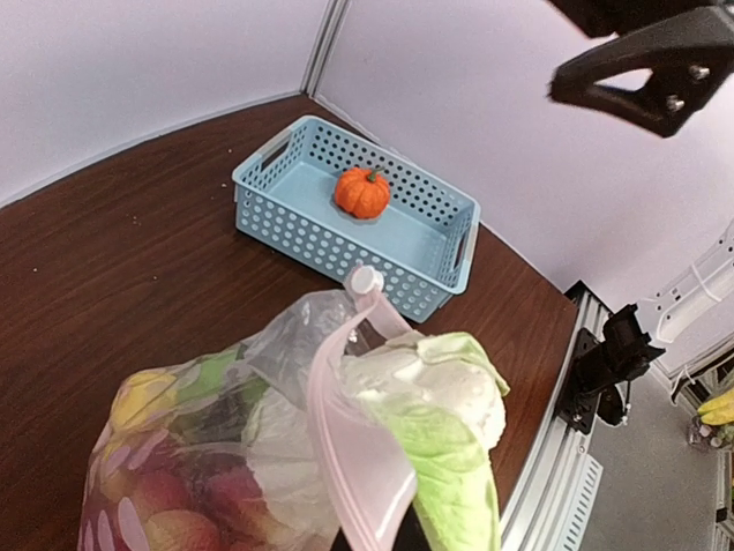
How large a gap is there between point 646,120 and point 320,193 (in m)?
0.483

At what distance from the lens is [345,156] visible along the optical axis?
22.55 inches

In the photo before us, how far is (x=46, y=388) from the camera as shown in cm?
27.3

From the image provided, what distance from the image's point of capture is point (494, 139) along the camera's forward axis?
2.119 feet

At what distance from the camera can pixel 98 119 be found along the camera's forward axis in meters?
0.442

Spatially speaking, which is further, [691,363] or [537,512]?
[691,363]

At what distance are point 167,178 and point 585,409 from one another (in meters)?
0.680

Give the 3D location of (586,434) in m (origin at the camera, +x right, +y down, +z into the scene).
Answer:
(0.312, 0.224, 0.458)

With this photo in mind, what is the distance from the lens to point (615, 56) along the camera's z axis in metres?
0.097

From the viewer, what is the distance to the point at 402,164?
21.84 inches

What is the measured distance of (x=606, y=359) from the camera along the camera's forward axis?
1.535ft

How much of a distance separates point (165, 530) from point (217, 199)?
439 mm

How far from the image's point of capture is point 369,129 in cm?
77.9

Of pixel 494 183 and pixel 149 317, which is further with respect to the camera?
pixel 494 183

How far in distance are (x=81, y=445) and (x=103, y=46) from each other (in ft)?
1.560

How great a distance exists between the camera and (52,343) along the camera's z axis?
30.0 centimetres

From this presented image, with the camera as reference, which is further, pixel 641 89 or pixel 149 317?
pixel 149 317

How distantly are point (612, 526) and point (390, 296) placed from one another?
44.2 centimetres

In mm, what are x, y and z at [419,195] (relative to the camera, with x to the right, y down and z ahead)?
(79, -121, 577)

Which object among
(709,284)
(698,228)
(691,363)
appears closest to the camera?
(709,284)

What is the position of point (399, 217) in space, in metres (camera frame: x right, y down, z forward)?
(0.051, -0.089, 0.596)

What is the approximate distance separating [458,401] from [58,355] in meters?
0.377

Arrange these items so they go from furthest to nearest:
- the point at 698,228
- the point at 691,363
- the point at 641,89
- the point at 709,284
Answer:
the point at 691,363 > the point at 698,228 > the point at 709,284 > the point at 641,89
